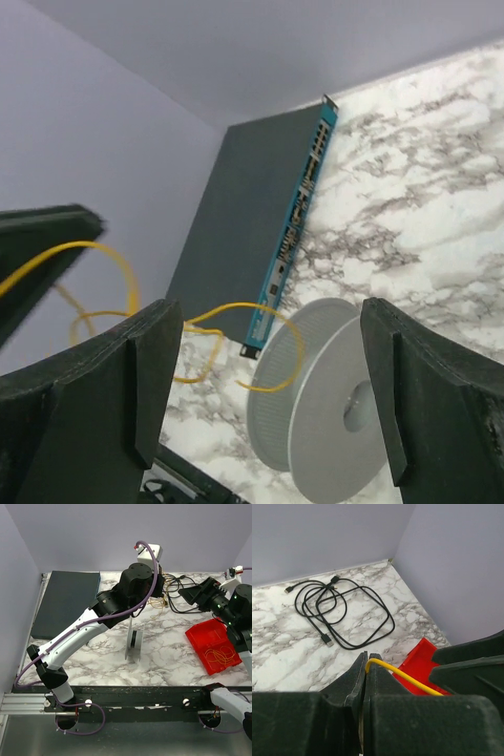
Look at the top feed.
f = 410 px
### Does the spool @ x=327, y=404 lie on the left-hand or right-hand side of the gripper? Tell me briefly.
The lateral correction needed for the spool @ x=327, y=404 is to the right.

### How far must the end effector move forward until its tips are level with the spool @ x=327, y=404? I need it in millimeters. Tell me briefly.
The spool @ x=327, y=404 lies ahead of the gripper tips, along the gripper axis, by 57 mm.

